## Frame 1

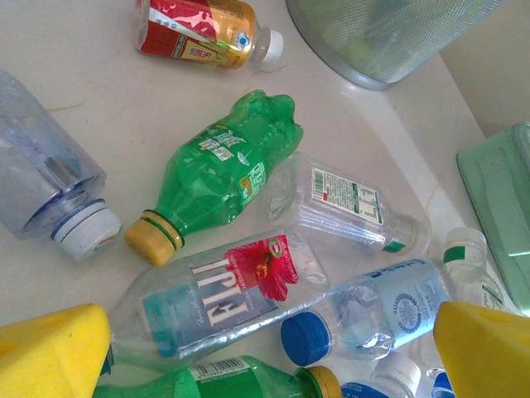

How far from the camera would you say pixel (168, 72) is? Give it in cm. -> 28.6
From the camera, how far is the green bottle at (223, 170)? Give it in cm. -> 20.6
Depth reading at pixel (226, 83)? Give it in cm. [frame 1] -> 31.6
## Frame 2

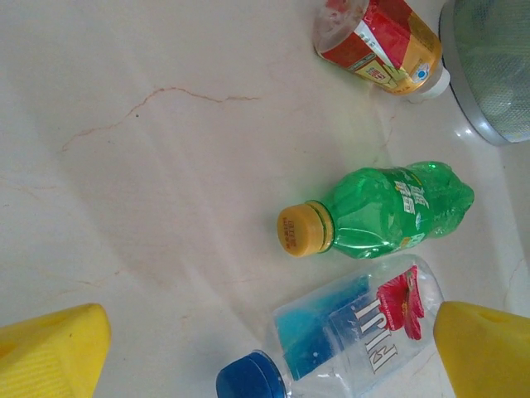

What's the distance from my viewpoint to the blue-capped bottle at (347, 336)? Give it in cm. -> 16.5
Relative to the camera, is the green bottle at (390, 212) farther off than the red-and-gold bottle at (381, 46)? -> Nope
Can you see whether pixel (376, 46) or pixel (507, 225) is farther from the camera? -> pixel (507, 225)
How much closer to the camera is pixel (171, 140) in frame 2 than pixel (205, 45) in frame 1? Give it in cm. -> 8.5
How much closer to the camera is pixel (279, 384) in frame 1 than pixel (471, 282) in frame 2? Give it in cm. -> 16.0
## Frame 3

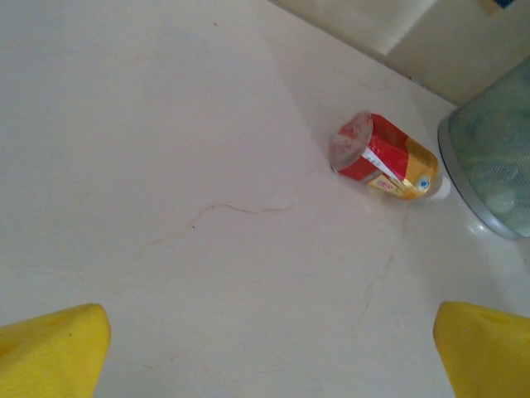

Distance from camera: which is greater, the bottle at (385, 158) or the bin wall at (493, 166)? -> bin wall
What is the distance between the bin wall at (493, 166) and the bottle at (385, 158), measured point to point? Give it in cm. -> 20.0
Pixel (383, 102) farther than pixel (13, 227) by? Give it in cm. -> 25.8
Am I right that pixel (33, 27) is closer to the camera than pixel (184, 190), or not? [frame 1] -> Nope
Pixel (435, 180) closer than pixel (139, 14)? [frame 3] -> Nope
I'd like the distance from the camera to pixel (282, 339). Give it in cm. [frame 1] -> 22.6
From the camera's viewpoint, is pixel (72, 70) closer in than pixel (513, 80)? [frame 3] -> Yep
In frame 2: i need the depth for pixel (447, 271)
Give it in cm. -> 31.9
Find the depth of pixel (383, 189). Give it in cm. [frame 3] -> 32.6
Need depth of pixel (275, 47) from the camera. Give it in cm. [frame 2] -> 24.4
